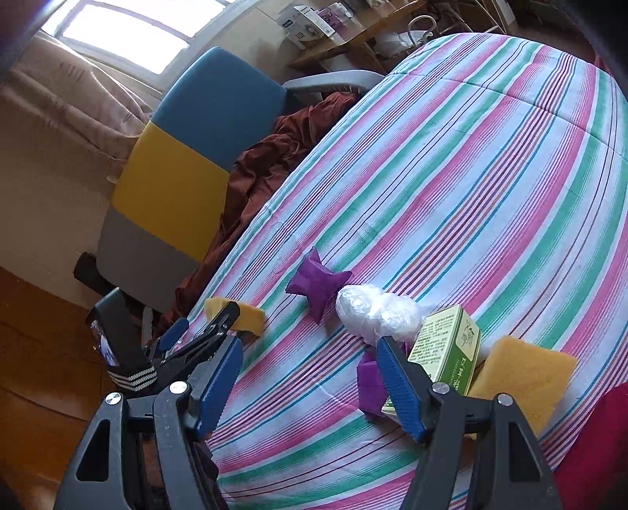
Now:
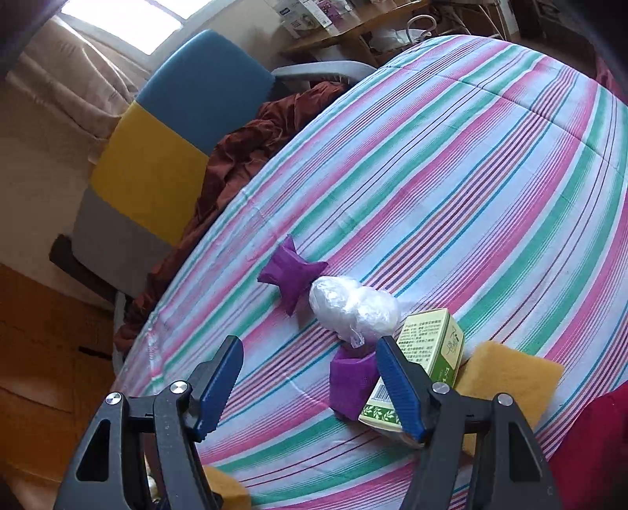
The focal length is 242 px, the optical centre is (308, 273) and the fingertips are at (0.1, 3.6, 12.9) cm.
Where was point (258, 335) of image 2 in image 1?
[288, 344]
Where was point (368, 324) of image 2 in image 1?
[391, 328]
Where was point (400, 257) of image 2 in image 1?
[419, 263]
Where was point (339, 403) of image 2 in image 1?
[367, 404]
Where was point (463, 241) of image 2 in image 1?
[478, 243]
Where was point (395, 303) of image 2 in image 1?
[416, 307]
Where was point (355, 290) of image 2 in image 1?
[379, 297]
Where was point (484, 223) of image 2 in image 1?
[498, 225]
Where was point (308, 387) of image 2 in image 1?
[337, 391]
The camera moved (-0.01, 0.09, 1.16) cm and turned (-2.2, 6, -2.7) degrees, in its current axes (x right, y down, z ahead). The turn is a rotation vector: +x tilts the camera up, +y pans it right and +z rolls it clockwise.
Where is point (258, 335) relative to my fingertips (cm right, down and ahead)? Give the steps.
Match in image 1: (288, 344)
Lens distortion: small
With the camera's turn undone = (288, 344) rotated by (2.2, -6, 2.7) degrees = (259, 333)
Disparity in y = 333 − 335 = -2 px, too small to triangulate
Estimated depth ≈ 23.7 cm
Right of the camera ≈ -5.1 cm
Down from the camera ≈ 6.3 cm
From the fingertips = (right, down, depth) − fingertips = (-5.1, 6.3, 23.7) − (0.1, 3.6, 12.9) = (-5.2, 2.7, 10.8) cm
Is that point where the fingertips would close? no
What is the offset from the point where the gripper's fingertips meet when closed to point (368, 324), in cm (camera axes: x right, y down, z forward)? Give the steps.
Match in image 1: (391, 328)
Lens distortion: small
With the camera's turn undone = (391, 328) rotated by (2.2, -6, 2.7) degrees = (361, 320)
Disparity in x = 361 − 368 = -7 px, too small to triangulate
Estimated depth ≈ 13.5 cm
Right of the camera = (x − centre x) × depth ÷ focal length = (368 − 308) × 13.5 ÷ 242 = 3.3 cm
Down from the camera = (y − centre y) × depth ÷ focal length = (324 − 273) × 13.5 ÷ 242 = 2.8 cm
From the fingertips = (right, down, depth) − fingertips = (3.3, 2.8, 13.5) − (0.1, 3.6, 12.9) = (3.2, -0.8, 0.6) cm
Is that point where the fingertips would close? maybe
